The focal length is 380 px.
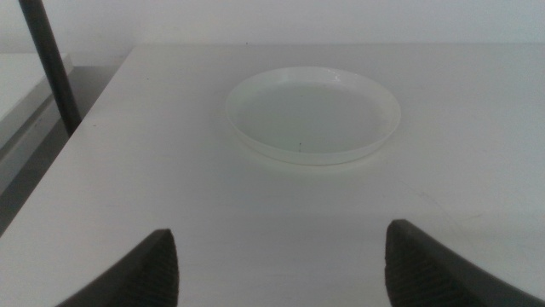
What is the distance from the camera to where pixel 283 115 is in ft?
1.382

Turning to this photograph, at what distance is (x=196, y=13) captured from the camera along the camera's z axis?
1.881ft

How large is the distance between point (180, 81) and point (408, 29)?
1.133 ft

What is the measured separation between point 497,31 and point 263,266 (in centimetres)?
53.4

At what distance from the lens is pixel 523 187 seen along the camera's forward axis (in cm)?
32.5

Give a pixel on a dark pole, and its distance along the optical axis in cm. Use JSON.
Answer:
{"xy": [51, 63], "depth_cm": 37.6}

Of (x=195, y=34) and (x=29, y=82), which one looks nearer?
(x=29, y=82)

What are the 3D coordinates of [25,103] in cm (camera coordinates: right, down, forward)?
(-29.4, -6.1, 45.2)

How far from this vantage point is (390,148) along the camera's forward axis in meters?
0.374

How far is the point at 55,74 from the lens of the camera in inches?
15.12

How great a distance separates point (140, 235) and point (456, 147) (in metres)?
0.295

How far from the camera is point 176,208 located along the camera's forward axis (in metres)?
0.310

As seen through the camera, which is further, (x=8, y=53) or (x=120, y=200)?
(x=8, y=53)

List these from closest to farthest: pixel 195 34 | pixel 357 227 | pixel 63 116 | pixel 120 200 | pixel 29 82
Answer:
pixel 357 227, pixel 120 200, pixel 63 116, pixel 29 82, pixel 195 34

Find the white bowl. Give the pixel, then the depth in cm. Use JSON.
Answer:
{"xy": [314, 114], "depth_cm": 42.3}

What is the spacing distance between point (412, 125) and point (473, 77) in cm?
16.3

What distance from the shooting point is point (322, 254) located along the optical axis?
0.271m

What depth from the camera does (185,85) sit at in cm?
48.8

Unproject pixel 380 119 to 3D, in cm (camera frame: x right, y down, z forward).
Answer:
(10.9, -3.8, 40.8)
